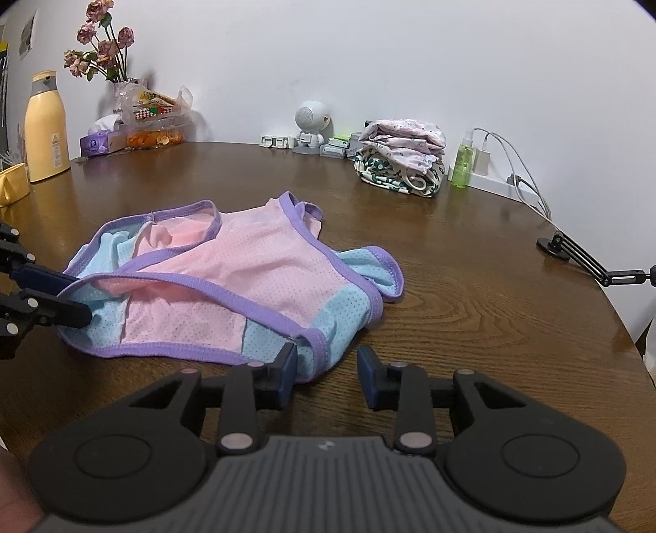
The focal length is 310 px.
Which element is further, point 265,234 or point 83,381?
point 265,234

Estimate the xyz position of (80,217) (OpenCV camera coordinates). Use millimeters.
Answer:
(-349, -87, 322)

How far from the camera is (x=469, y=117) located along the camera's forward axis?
569mm

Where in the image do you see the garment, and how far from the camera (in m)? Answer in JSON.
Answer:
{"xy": [230, 282], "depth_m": 0.201}

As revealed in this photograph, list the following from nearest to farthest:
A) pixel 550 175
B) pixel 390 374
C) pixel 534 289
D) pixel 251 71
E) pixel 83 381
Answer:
pixel 390 374
pixel 83 381
pixel 534 289
pixel 550 175
pixel 251 71

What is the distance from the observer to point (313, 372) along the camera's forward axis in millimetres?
155

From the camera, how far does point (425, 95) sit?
581 millimetres

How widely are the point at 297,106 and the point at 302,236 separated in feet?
1.996

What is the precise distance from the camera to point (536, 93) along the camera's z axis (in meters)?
0.475

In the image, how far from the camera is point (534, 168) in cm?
56.2

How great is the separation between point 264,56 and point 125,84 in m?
0.494

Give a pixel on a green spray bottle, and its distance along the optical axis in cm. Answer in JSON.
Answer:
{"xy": [461, 162], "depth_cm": 55.5}

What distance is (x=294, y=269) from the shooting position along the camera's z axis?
21.3 cm

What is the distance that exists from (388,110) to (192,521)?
29.71 inches

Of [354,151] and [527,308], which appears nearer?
[527,308]

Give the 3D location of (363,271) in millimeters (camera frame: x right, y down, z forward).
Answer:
(26, -6, 227)

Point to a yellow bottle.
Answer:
(46, 127)

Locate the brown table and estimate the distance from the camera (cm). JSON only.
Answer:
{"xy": [471, 287], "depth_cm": 25.9}

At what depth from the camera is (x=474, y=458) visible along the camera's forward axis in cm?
4.8

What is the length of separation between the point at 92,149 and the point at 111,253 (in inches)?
33.18

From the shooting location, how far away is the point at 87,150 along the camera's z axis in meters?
0.692
